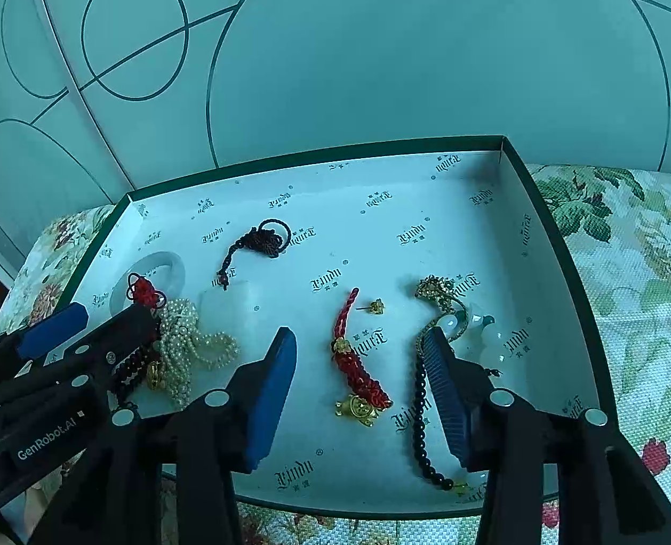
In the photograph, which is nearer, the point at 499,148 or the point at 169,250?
the point at 499,148

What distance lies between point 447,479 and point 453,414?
5.6 cm

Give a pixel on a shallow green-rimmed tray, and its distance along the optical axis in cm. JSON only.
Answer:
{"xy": [537, 209], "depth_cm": 15.2}

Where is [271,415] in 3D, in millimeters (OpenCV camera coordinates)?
(-19, 41, 86)

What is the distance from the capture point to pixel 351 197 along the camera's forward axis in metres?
0.231

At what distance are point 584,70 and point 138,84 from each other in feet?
1.387

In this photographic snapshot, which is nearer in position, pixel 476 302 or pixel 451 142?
pixel 476 302

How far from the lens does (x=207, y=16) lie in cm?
19.9

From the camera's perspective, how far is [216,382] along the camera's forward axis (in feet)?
0.536

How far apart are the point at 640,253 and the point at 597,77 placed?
161 millimetres

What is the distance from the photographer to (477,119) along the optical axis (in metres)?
0.241

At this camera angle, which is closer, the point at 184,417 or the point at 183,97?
the point at 184,417

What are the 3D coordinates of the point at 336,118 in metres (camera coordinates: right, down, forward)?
(-0.001, -0.135, 0.267)

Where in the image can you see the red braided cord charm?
[356, 364]

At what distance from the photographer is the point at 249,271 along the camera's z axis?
20.9cm

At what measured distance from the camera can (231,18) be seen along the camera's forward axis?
0.202 meters

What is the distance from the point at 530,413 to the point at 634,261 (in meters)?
0.166

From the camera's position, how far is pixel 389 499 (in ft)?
0.366

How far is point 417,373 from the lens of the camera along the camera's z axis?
0.467 feet
